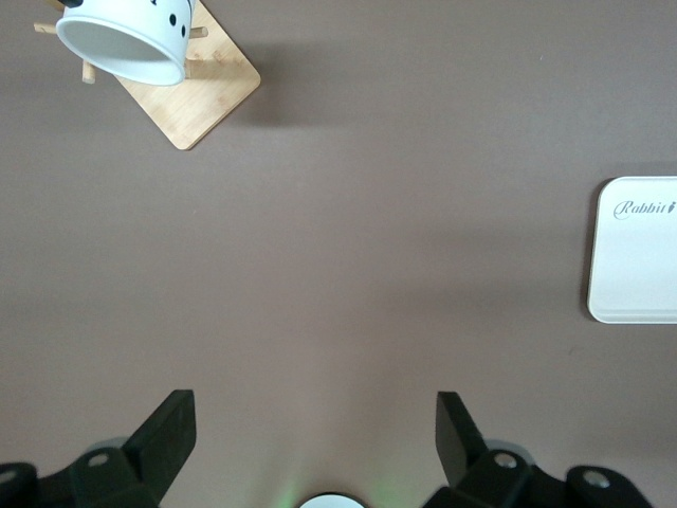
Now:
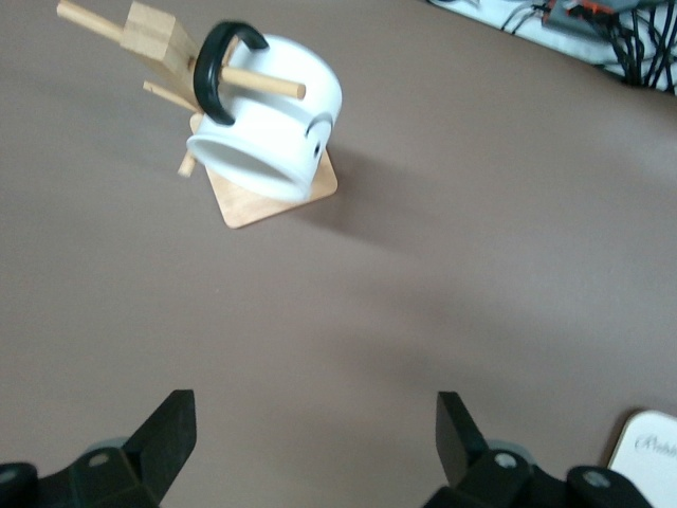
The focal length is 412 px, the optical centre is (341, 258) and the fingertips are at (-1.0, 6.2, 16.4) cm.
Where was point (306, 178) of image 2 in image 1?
[176, 49]
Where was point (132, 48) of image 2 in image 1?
out of view
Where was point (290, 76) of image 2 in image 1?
out of view
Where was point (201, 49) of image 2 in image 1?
out of view
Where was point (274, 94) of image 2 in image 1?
out of view
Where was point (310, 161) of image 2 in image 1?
[169, 29]
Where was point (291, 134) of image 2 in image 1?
[138, 3]
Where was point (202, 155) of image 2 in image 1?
[89, 55]
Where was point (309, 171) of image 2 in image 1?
[175, 42]
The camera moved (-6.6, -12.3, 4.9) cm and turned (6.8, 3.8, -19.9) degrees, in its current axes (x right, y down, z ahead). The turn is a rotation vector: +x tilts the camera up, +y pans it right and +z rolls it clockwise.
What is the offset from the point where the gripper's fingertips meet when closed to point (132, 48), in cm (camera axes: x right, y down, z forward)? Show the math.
Match in image 1: out of view, so can't triangulate
Depth ≈ 22.2 cm
Right of the camera ≈ -11.4 cm
Down from the camera ≈ -11.5 cm
From the fingertips = (right, down, depth) − fingertips = (-11.4, -11.5, 22.2) − (-1.0, 6.2, 16.4) = (-10.4, -17.7, 5.8) cm
Between the fingers? no
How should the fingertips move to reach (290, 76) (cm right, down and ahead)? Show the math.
Match in image 1: out of view, so can't triangulate
Depth ≈ 27.2 cm
Right of the camera = (x − centre x) × depth / focal length = (290 − 341) × 27.2 / 412 = -3.4 cm
Down from the camera = (y − centre y) × depth / focal length = (76 − 258) × 27.2 / 412 = -12.0 cm
From the fingertips = (right, down, depth) − fingertips = (-3.4, -12.0, 27.2) − (-1.0, 6.2, 16.4) = (-2.4, -18.2, 10.8) cm
Between the fingers? no
